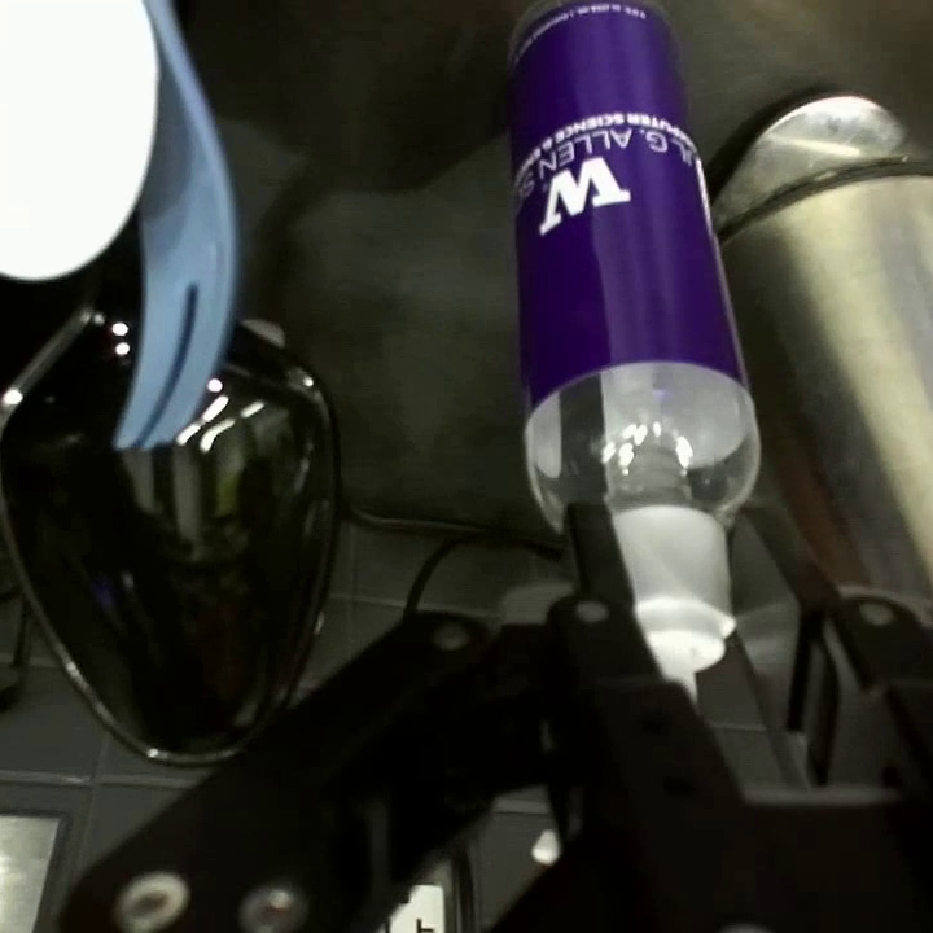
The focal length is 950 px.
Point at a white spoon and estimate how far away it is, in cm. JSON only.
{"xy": [26, 128], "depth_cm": 12.9}
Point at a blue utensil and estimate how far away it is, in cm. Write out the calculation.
Location: (183, 298)
Endpoints: (171, 439), (195, 73)
Span in the image = √((195 − 171)² + (439 − 73)²) = 367 px
Physical span ≈ 5.2 cm
Distance = focal length × physical span ÷ span in the image = 950 × 5.2 ÷ 367 = 13.5 cm
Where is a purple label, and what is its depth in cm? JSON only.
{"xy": [617, 195], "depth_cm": 19.7}
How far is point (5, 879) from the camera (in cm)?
33.7
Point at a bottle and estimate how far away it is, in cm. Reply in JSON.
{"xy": [635, 298], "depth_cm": 18.4}
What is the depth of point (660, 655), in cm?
16.0
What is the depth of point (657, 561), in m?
0.16
